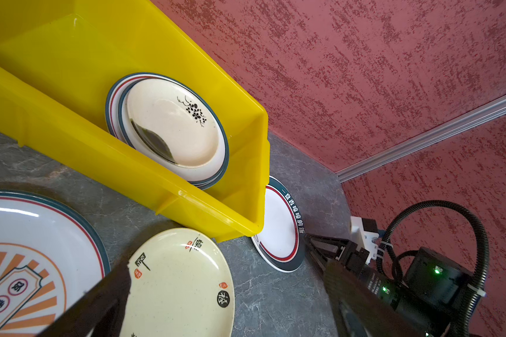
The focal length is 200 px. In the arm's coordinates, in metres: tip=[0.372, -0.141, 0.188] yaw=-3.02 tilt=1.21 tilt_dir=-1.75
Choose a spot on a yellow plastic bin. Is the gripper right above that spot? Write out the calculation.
Yellow plastic bin: pixel (42, 45)
Where the gripper would land: (119, 299)
Error right in the image ~ -0.176 m
Error up in the image ~ 0.257 m
Image right, in the arm's axes = (cos(yaw), sin(yaw)) = (cos(-3.02), sin(-3.02)) = (-0.993, -0.121)
Image up, in the arm's axes = (-sin(yaw), cos(yaw)) = (0.121, -0.993)
Move = error right * image right + error up * image up = -0.176 * (-0.993, -0.121) + 0.257 * (0.121, -0.993) = (0.206, -0.234) m
New position = tip + move = (0.372, -0.141) + (0.206, -0.234) = (0.578, -0.375) m
Length of the move = sqrt(0.206**2 + (-0.234)**2) = 0.312 m
Lined up (within 0.02 m)? 0.312 >= 0.02, so no
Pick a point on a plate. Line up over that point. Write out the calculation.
Plate: pixel (279, 242)
Where the gripper would land: (119, 299)
Error right in the image ~ 0.272 m
Error up in the image ~ 0.097 m
Image right, in the arm's axes = (cos(yaw), sin(yaw)) = (cos(-3.02), sin(-3.02)) = (-0.993, -0.121)
Image up, in the arm's axes = (-sin(yaw), cos(yaw)) = (0.121, -0.993)
Move = error right * image right + error up * image up = 0.272 * (-0.993, -0.121) + 0.097 * (0.121, -0.993) = (-0.258, -0.129) m
New position = tip + move = (0.372, -0.141) + (-0.258, -0.129) = (0.114, -0.270) m
Length of the move = sqrt((-0.258)**2 + (-0.129)**2) = 0.288 m
Lined up before moving (within 0.02 m)? 0.288 >= 0.02, so no
